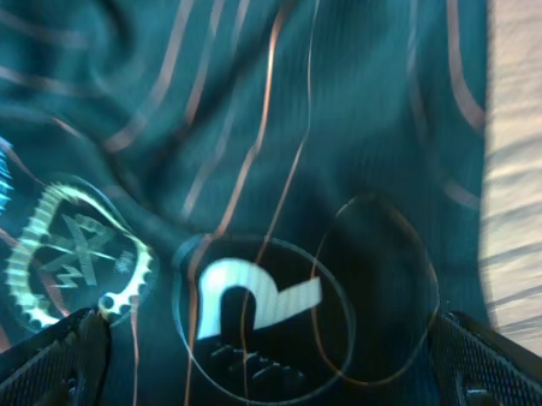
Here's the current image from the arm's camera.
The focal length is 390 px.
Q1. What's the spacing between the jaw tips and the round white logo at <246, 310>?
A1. 16 millimetres

